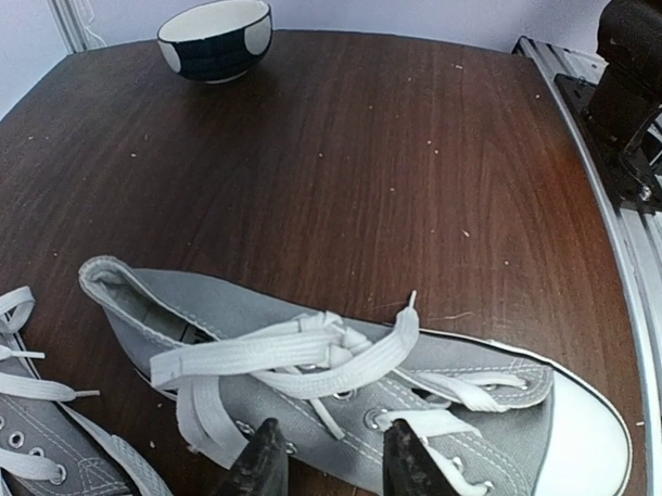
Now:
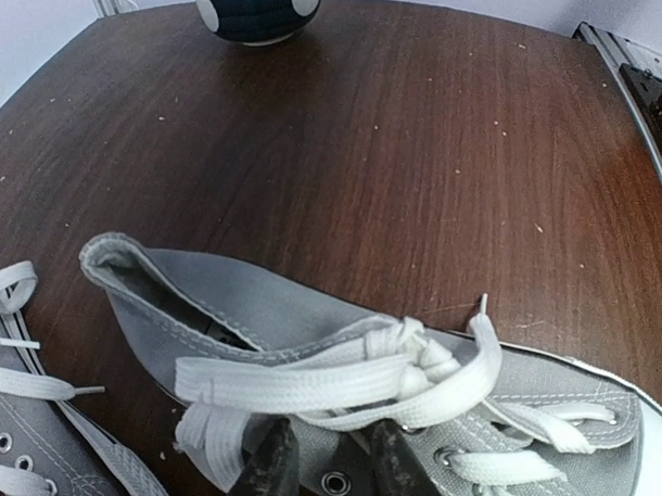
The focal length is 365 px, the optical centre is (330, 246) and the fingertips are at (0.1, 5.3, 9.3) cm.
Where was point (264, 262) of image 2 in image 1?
[228, 276]
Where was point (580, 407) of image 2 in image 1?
[492, 376]
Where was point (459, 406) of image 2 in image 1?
[373, 373]
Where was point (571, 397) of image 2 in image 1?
[487, 370]
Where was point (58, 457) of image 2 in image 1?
[65, 445]
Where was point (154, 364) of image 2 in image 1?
[141, 361]
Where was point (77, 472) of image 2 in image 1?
[83, 456]
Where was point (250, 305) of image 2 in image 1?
[216, 309]
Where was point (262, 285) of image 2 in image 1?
[226, 294]
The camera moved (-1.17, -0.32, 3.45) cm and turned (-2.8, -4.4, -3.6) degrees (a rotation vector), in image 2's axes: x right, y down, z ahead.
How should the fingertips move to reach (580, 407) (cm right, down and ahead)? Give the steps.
In image 1: (492, 376)
Lens distortion: too large to triangulate
Depth by eye ≈ 9.2 cm
Right of the camera ≈ 8.1 cm
Down from the camera ≈ 5.2 cm
From the fingertips = (right, down, depth) - fingertips = (8.1, 5.2, 9.2) - (0.1, 5.3, 9.3) = (8.0, -0.1, -0.1) cm
If I closed now, would that point be between the fingertips? no
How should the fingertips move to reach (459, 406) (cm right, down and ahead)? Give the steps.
In image 1: (373, 373)
Lens distortion: too large to triangulate
Depth by eye ≈ 8.4 cm
Right of the camera ≈ 3.3 cm
Down from the camera ≈ 4.1 cm
From the fingertips = (right, down, depth) - fingertips = (3.3, 4.1, 8.4) - (0.1, 5.3, 9.3) = (3.2, -1.2, -0.9) cm
If I closed now, would that point be between the fingertips? maybe
